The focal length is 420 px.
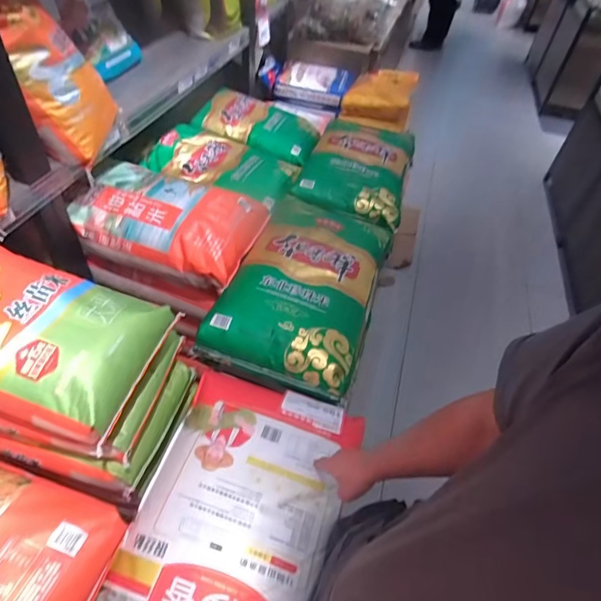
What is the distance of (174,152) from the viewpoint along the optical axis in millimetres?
1463

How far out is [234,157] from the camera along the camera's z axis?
5.189 feet

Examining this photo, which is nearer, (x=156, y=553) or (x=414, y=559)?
(x=414, y=559)

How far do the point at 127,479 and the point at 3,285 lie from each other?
0.413 meters

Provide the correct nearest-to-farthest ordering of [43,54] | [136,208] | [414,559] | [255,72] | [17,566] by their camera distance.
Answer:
[414,559]
[17,566]
[43,54]
[136,208]
[255,72]

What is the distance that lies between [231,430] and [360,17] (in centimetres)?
235.3

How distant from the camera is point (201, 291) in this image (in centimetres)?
117.6

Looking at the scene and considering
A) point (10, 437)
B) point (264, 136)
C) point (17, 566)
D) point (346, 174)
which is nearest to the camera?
point (17, 566)

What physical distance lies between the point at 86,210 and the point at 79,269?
16.1 centimetres

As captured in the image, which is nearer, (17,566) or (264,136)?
(17,566)

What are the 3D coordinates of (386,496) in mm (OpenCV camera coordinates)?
(137, 314, 683)

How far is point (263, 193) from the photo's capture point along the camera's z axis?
1338 millimetres

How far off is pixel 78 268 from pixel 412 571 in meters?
1.083

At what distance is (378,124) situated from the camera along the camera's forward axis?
1811 mm

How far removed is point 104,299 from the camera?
801mm

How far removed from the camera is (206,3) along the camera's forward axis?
1.539 m

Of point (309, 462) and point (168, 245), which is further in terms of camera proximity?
point (168, 245)

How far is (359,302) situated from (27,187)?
823mm

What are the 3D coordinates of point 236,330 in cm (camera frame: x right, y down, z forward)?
(-14.9, 7.0, 99.2)

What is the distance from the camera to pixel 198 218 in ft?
3.729

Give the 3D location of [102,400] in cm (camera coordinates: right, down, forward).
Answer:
(-33.2, 16.7, 71.3)

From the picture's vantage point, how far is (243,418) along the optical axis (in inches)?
33.53

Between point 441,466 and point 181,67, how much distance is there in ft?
5.082
